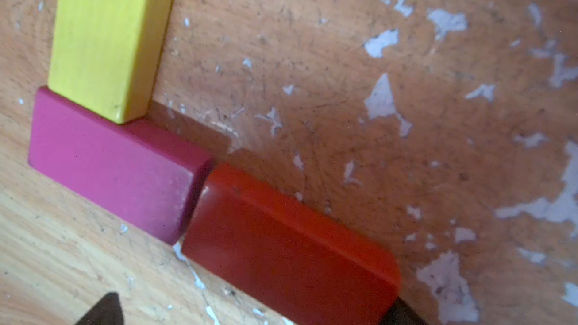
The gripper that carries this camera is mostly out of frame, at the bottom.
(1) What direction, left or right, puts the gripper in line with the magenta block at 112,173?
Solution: Left
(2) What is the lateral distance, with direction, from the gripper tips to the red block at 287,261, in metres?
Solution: Right: 0.011 metres
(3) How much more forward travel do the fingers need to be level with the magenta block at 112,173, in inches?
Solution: ~0.7 inches
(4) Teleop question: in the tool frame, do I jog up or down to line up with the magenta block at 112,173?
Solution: Up
